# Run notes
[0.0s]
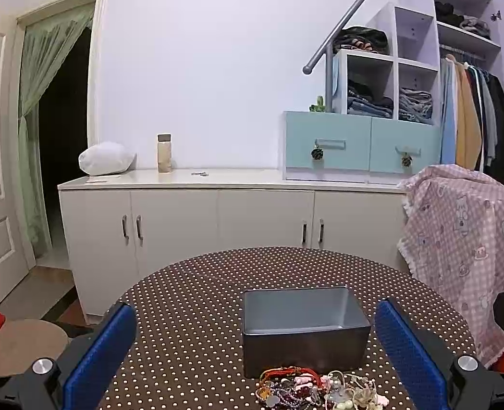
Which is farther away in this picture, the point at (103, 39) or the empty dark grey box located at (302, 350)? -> The point at (103, 39)
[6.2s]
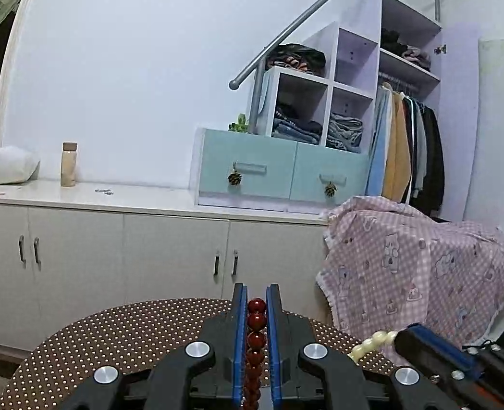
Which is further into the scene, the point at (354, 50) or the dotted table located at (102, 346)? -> The point at (354, 50)
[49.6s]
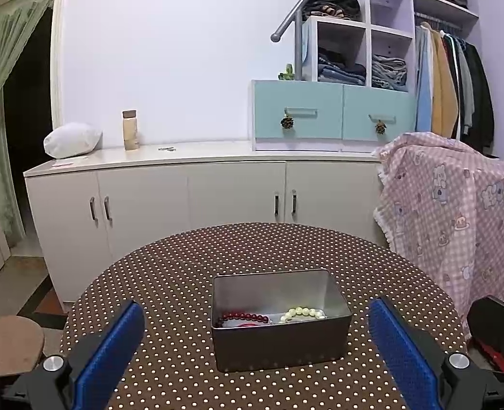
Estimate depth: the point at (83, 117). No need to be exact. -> Approx. 142 cm
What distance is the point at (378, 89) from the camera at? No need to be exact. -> Approx. 113 cm
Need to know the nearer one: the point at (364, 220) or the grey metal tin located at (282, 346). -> The grey metal tin located at (282, 346)
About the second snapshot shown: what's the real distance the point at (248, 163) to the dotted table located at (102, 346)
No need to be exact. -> Approx. 87 cm
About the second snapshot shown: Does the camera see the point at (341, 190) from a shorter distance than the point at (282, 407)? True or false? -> False
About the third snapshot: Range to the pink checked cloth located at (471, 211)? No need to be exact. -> Approx. 70 cm
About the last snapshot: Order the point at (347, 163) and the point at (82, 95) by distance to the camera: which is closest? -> The point at (347, 163)
